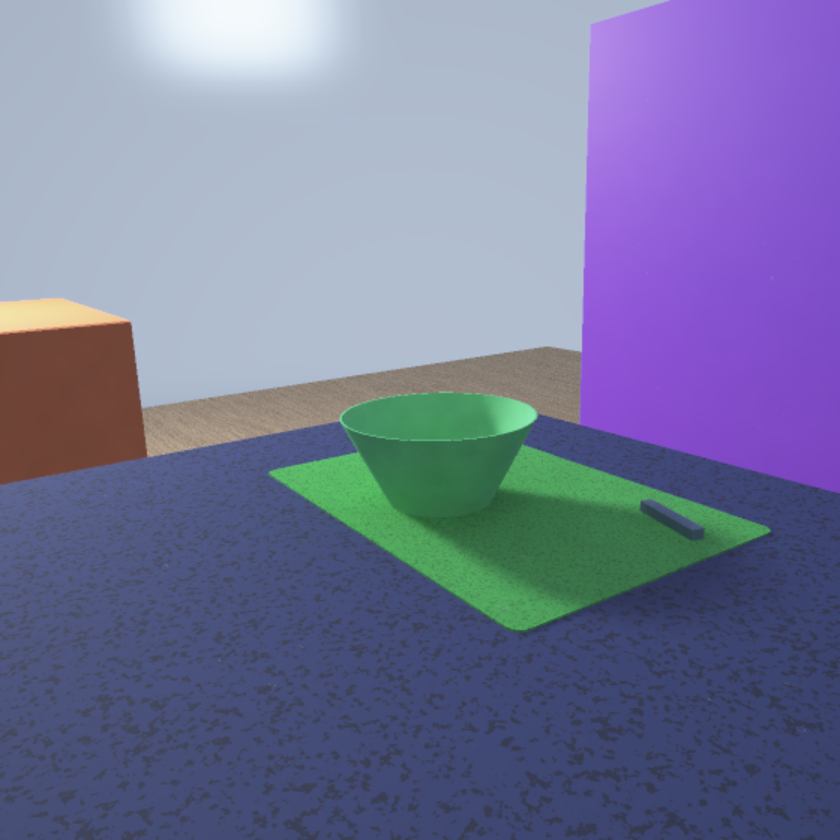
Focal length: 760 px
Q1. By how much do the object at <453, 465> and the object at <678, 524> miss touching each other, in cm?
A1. 10.7 centimeters

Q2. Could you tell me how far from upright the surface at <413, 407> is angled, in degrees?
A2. 26 deg

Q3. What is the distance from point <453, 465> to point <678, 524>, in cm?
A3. 17.8 centimeters

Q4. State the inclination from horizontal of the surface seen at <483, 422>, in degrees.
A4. 63 deg

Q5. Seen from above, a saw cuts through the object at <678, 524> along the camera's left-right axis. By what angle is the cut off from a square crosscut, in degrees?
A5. 18 deg

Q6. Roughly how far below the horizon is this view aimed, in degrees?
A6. 14 deg

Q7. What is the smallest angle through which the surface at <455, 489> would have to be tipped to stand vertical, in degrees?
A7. 27 deg

